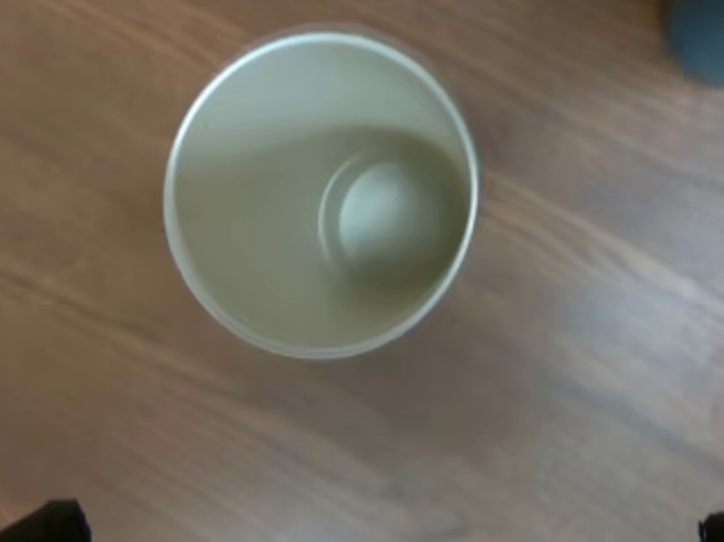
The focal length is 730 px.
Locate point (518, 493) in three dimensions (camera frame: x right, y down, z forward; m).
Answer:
(0.078, 0.111, 0.358)

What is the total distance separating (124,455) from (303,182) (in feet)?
0.606

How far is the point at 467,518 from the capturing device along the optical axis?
363 mm

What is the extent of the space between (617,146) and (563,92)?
0.037 m

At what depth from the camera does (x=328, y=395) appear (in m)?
0.377

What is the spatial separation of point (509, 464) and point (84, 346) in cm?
23.7

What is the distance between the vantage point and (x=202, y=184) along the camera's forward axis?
23.8cm

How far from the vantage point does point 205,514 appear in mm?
392

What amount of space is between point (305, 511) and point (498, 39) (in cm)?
26.0

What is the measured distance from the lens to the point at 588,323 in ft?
1.150

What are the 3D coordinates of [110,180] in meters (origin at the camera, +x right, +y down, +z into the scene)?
(-0.135, -0.049, 0.402)

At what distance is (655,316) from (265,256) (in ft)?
0.625

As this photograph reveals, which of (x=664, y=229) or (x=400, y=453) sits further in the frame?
(x=400, y=453)

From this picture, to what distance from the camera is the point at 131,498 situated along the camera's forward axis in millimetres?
401

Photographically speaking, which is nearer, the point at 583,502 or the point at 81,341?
the point at 583,502

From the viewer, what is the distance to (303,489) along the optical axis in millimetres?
381

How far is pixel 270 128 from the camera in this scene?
0.268 meters

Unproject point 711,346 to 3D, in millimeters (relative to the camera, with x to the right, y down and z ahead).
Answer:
(168, 36, 339)

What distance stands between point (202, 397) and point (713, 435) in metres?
0.259

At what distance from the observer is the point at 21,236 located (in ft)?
1.357

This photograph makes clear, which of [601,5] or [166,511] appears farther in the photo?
[166,511]

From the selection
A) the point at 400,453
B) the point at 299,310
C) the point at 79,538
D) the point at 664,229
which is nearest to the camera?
the point at 79,538

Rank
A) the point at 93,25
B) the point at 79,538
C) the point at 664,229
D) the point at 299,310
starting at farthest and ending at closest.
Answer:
the point at 93,25, the point at 664,229, the point at 299,310, the point at 79,538
